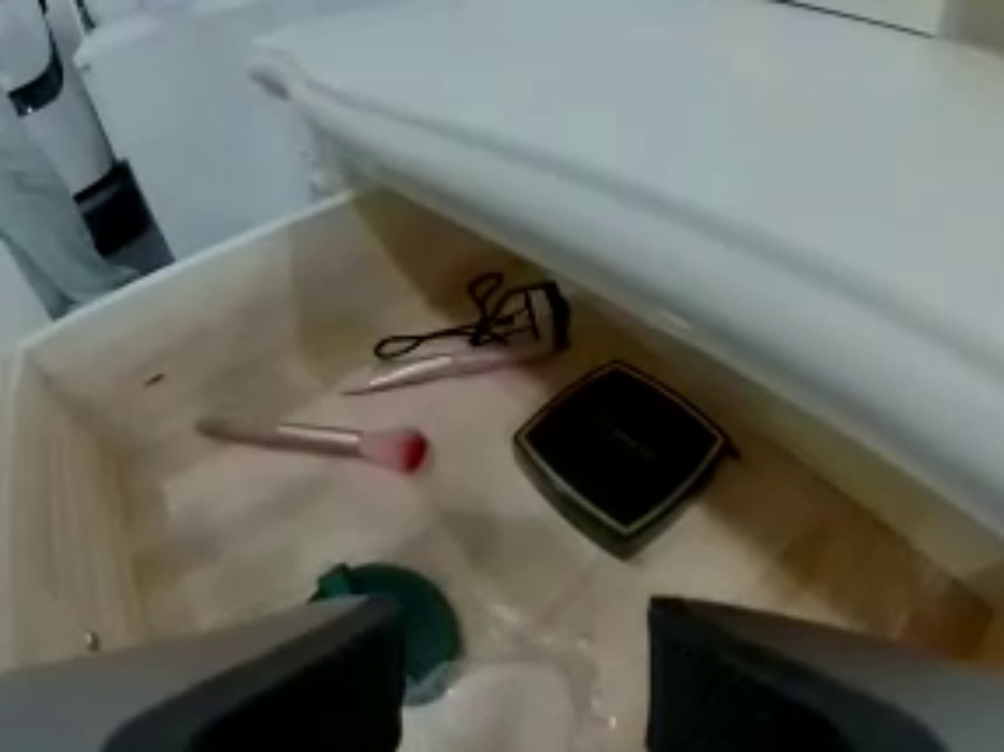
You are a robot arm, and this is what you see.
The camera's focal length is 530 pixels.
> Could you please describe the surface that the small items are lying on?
They are lying on the pale, cream-coloured bottom of an open drawer.
> distance from camera to the object at x=313, y=442?
0.220 m
> Could you figure out which of the black compact at x=620, y=449 and the dark green round cap at x=432, y=624 is farther away?
The black compact
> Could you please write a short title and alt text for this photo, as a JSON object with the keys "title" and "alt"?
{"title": "Beauty Tools in an Open Drawer", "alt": "A gripper reaches over an open drawer holding makeup brushes, an eyelash curler, a black case with a gold-coloured border and a round green item."}
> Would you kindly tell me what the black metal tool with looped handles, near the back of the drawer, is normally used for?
Curling eyelashes
